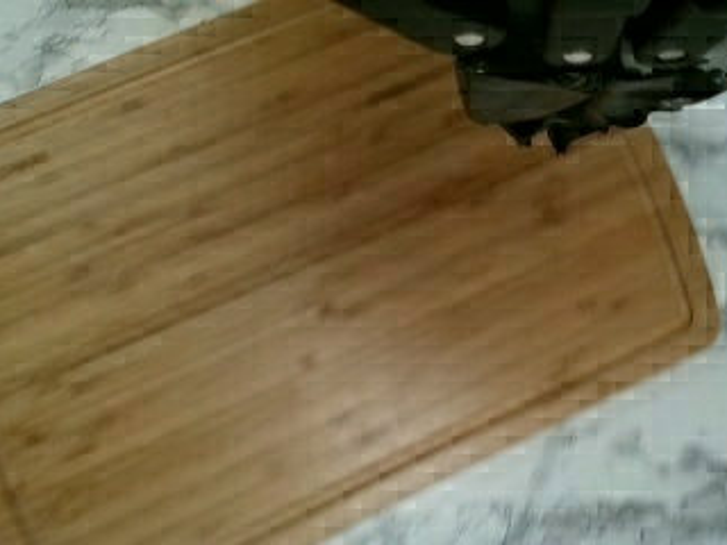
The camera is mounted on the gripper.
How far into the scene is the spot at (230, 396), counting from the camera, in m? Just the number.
0.390
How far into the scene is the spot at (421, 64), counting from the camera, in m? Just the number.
0.421
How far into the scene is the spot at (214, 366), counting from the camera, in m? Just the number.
0.393
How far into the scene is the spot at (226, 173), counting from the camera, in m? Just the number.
0.412
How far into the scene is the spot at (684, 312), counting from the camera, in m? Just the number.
0.398
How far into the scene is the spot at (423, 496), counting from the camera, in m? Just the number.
0.389
